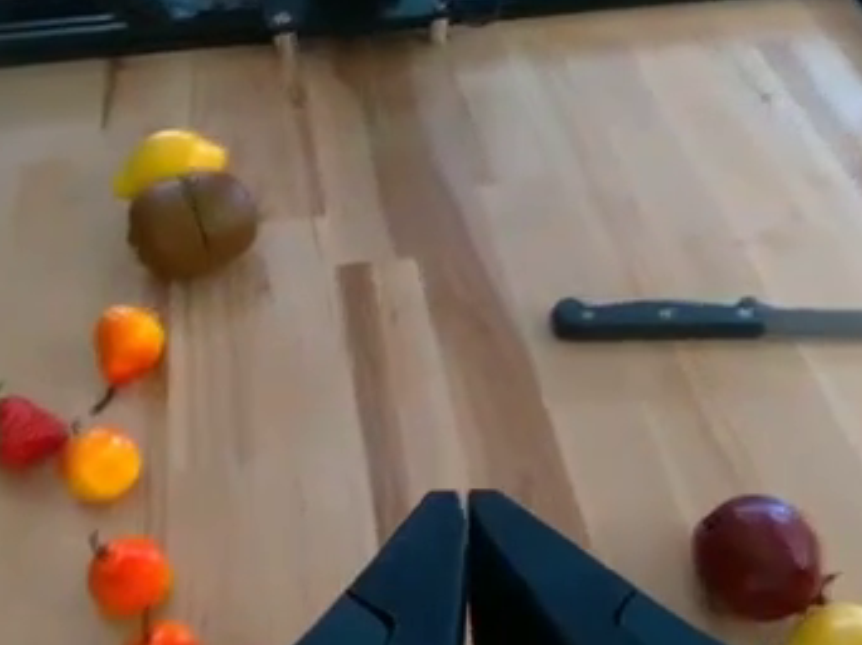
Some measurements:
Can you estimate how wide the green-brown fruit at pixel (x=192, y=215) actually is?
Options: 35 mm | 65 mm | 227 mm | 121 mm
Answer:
65 mm
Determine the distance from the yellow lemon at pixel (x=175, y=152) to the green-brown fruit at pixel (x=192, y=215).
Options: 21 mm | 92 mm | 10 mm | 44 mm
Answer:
44 mm
